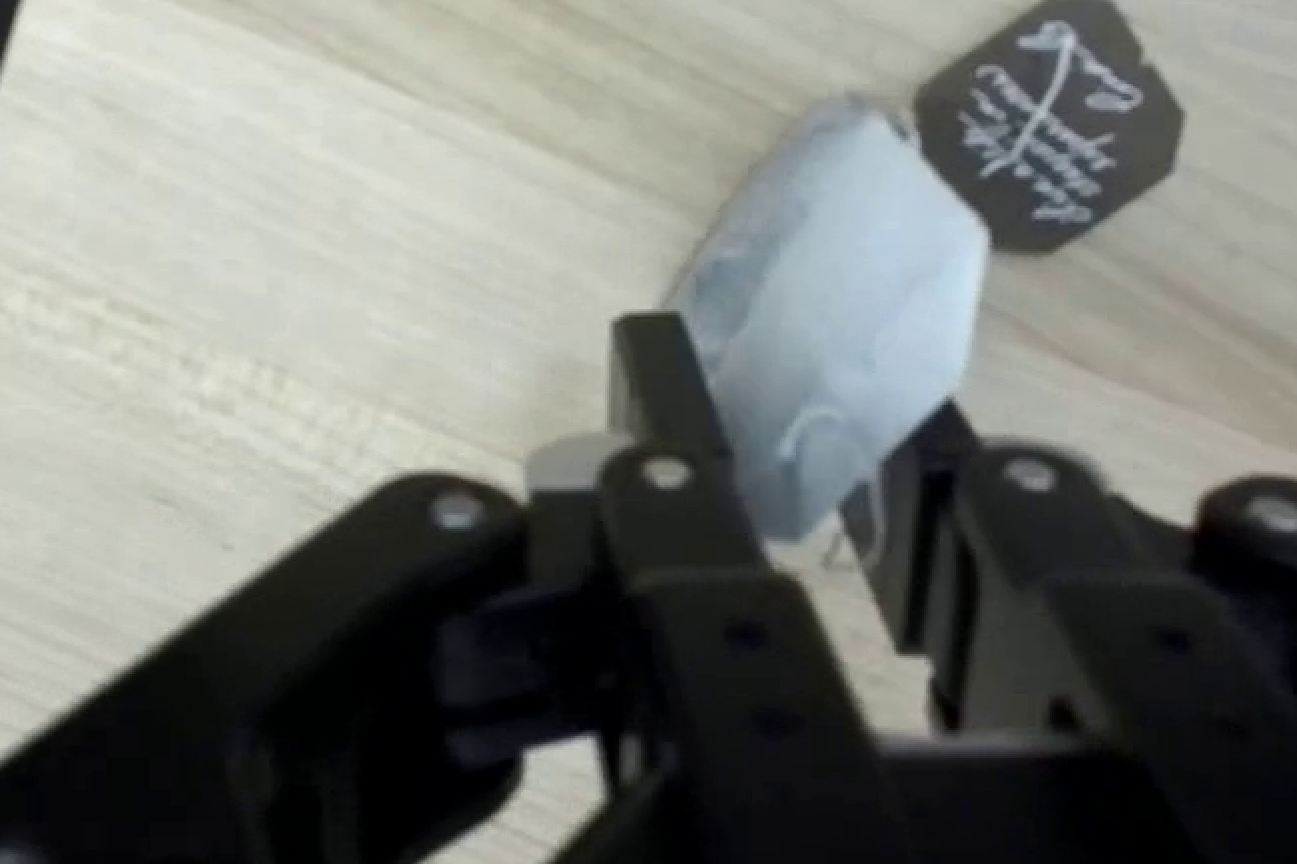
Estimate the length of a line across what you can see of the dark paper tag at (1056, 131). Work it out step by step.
Actual span ≈ 2.7 cm
Opposite edges: (991, 37), (1113, 213)
Apparent span = √((1113 − 991)² + (213 − 37)²) = 214 px
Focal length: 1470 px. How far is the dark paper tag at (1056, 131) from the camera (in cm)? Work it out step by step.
Depth = focal length × actual span ÷ apparent span = 1470 × 2.7 ÷ 214 = 18.5 cm
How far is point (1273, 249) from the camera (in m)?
0.186
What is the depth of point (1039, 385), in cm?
19.4
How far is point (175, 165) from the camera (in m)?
0.196
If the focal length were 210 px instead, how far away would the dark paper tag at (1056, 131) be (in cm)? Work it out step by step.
Depth = focal length × actual span ÷ apparent span = 210 × 2.7 ÷ 214 = 2.6 cm
